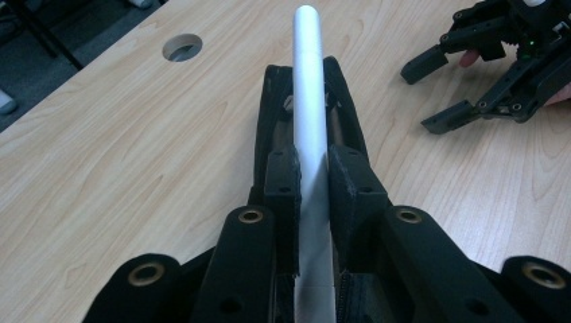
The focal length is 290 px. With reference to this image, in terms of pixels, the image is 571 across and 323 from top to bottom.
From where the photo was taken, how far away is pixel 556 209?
230 mm

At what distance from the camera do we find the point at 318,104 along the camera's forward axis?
114 mm

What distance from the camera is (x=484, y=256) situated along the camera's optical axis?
21.6 centimetres

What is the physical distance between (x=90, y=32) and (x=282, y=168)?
1.708 metres

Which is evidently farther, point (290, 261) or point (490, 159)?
point (490, 159)

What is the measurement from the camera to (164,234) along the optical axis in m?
0.242

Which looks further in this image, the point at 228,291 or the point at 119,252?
the point at 119,252

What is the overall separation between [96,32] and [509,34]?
65.28 inches

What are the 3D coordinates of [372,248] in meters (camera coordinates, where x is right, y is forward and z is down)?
(0.024, 0.081, 0.024)

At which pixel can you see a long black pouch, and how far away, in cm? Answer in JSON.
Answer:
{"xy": [270, 128], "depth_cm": 20.4}

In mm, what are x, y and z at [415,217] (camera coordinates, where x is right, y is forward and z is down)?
(32, 73, 14)

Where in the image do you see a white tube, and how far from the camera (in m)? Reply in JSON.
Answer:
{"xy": [310, 101], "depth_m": 0.113}

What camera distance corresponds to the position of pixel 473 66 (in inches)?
12.06

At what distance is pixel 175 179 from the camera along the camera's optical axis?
0.876 feet

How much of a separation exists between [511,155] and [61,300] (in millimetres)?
388

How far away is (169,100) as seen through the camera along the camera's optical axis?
0.315 m

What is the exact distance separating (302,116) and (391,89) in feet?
0.727

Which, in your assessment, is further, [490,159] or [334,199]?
[490,159]

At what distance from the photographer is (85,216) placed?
0.256m
